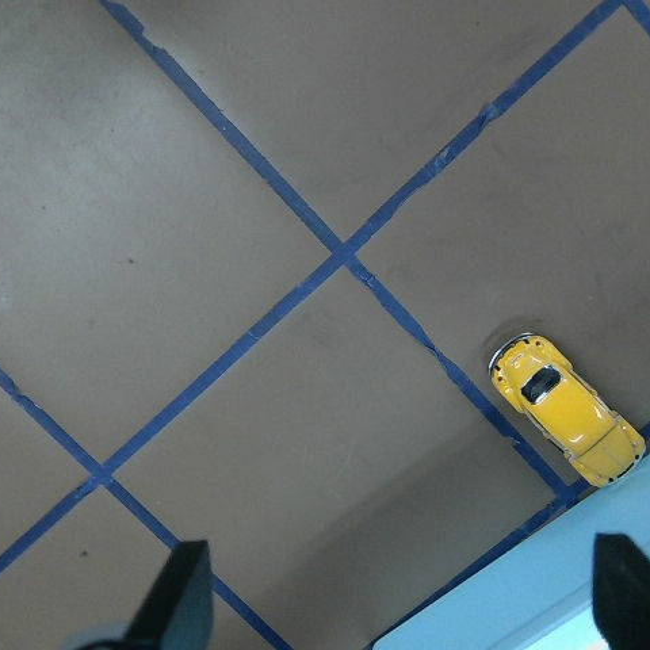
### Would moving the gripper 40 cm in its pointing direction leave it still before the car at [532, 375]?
No

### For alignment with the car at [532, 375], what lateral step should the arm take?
10.5 cm right

